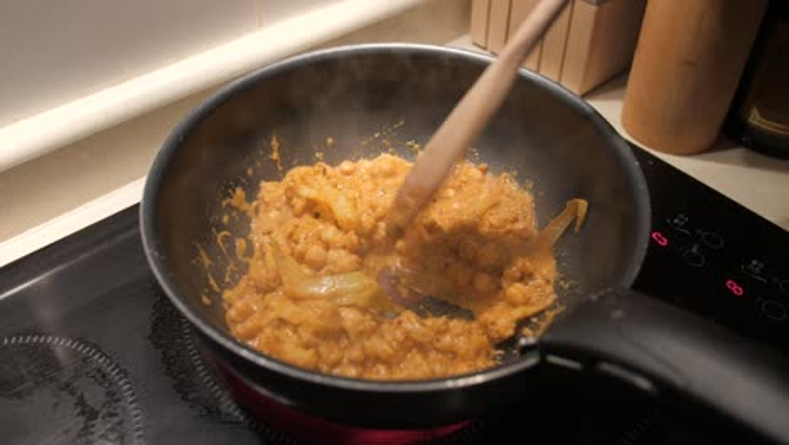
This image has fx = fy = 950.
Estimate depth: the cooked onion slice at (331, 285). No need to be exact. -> 55cm.
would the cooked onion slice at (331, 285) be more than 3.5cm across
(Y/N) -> N.
